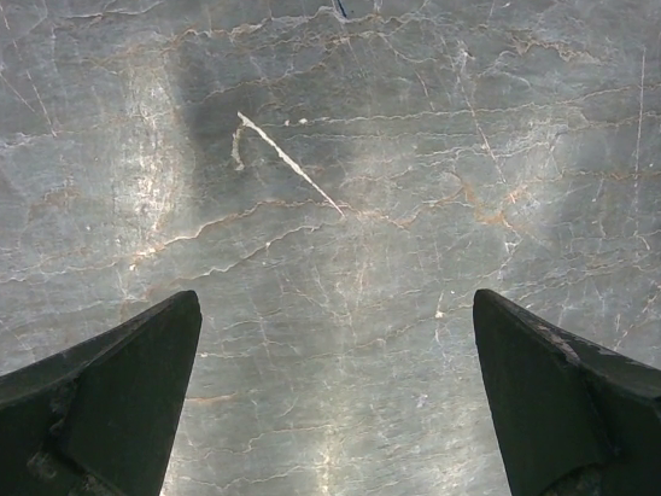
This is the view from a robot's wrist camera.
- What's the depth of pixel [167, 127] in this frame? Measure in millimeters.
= 198
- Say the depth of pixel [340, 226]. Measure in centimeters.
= 22.9
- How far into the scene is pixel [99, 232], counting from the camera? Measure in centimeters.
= 21.1
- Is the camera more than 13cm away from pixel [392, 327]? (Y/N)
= Y
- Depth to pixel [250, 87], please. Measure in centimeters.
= 19.7
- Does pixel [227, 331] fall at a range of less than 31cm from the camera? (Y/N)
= Y
